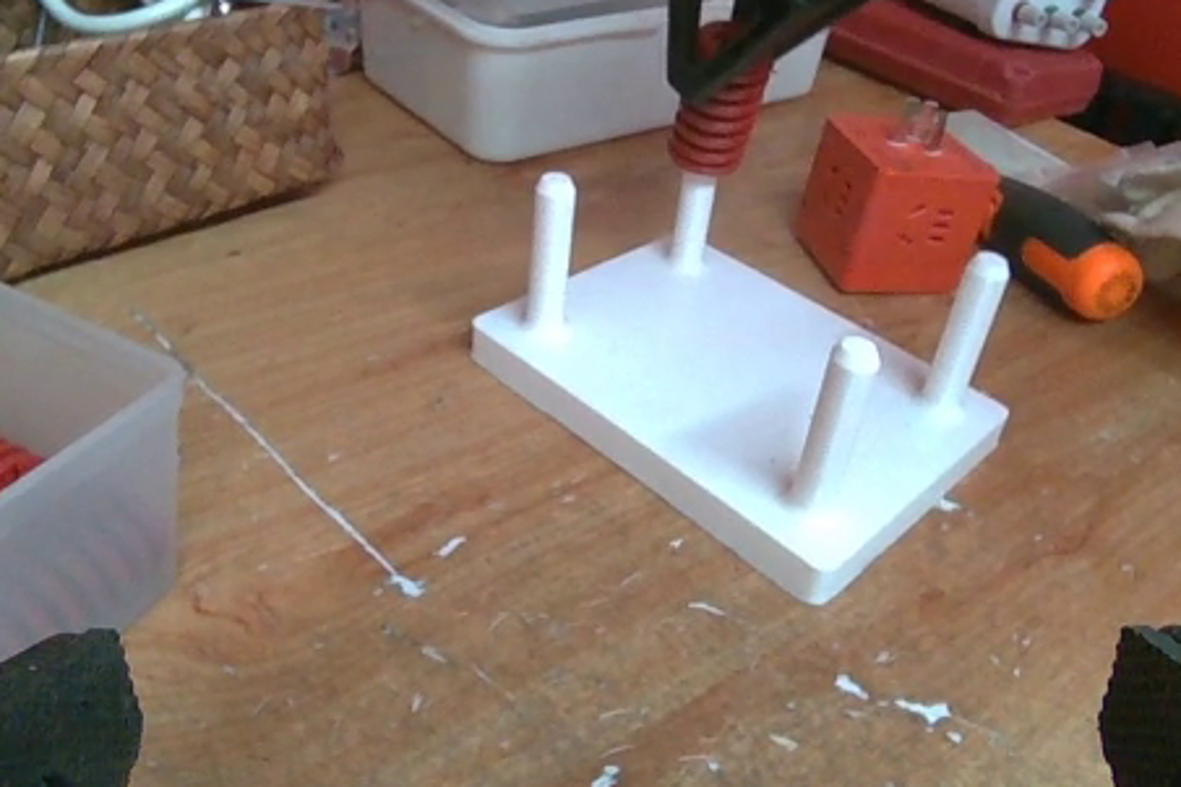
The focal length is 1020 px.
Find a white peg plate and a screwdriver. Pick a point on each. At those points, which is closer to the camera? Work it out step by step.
White peg plate: at (736, 402), depth ≈ 35.0 cm
Screwdriver: at (1049, 246), depth ≈ 44.6 cm
Depths: 35.0 < 44.6
Closer to the camera: white peg plate
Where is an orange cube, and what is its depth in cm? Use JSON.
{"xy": [898, 199], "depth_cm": 41.9}
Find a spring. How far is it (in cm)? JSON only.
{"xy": [718, 115], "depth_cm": 36.5}
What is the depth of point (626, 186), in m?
0.513
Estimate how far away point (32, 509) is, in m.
0.206
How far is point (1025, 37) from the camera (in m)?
0.640
